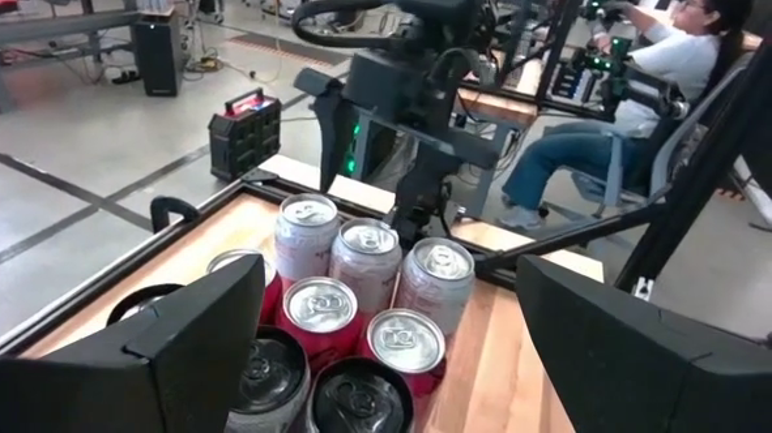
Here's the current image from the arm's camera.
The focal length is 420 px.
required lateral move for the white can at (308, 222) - Left.
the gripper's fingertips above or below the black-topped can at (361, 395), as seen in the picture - Above.
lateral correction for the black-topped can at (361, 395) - Left: 0.8cm.
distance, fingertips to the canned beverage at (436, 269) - 26.4cm.
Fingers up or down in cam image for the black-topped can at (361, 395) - Down.
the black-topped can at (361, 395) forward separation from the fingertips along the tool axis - 7.5cm.
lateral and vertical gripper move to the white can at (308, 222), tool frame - Left: 5.6cm, down: 9.8cm.
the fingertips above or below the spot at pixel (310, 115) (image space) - Below.
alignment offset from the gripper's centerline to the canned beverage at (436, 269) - Right: 5.8cm, down: 12.3cm.
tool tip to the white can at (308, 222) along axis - 26.8cm.
